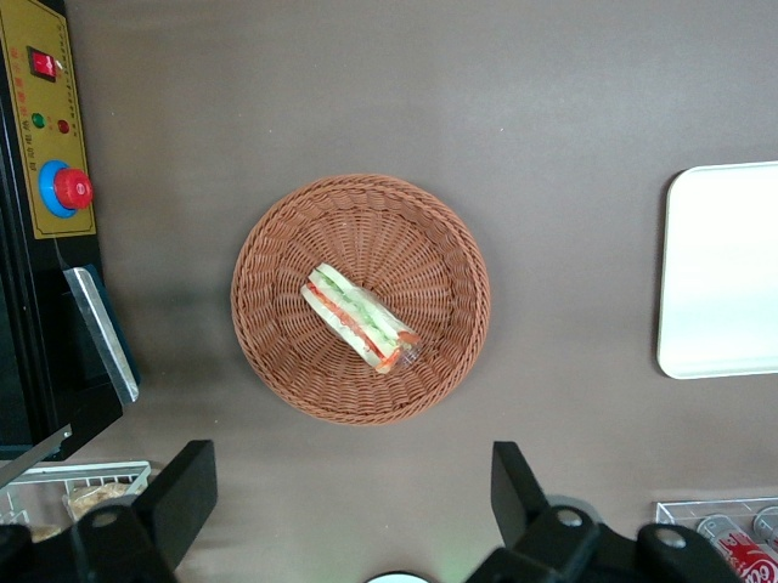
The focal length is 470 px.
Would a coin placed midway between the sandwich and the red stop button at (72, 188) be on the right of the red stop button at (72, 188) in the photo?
yes
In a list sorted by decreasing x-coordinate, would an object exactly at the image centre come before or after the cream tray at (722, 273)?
after
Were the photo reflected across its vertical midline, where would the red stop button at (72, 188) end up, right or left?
right
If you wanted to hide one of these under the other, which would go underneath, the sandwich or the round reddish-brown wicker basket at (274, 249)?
the sandwich
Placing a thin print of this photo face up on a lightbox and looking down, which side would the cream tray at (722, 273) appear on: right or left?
right
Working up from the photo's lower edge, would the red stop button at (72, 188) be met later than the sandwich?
yes
